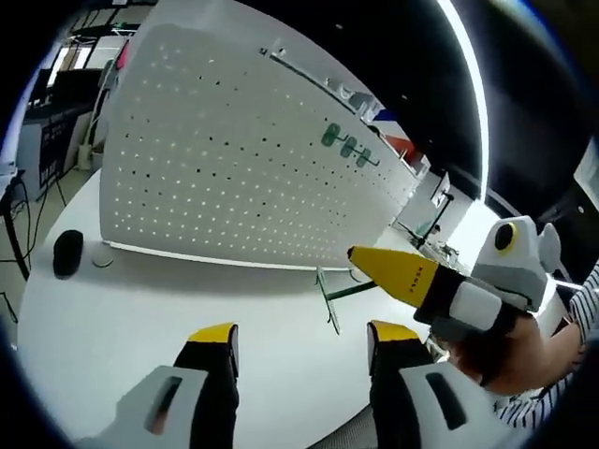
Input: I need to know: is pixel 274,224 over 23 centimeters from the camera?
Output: Yes.
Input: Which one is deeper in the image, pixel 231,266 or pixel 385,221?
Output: Pixel 385,221.
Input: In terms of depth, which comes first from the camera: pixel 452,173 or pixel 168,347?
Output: Pixel 168,347.
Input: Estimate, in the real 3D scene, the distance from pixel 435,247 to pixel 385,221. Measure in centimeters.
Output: 353 centimeters.
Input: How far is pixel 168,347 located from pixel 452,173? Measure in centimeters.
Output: 598 centimeters.
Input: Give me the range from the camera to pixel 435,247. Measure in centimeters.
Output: 319 centimeters.
